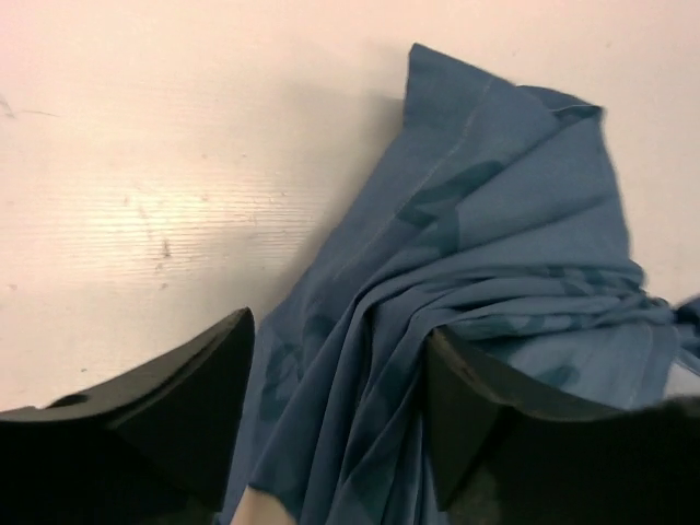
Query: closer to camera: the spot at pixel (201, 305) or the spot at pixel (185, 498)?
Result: spot at pixel (185, 498)
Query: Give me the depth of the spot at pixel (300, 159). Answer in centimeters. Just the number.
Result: 32.4
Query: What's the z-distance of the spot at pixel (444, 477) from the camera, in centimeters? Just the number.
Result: 9.9
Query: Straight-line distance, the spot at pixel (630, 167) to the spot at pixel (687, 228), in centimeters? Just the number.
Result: 9.0
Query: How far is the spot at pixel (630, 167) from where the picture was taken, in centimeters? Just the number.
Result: 39.7
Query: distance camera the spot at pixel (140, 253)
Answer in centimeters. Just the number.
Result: 30.0
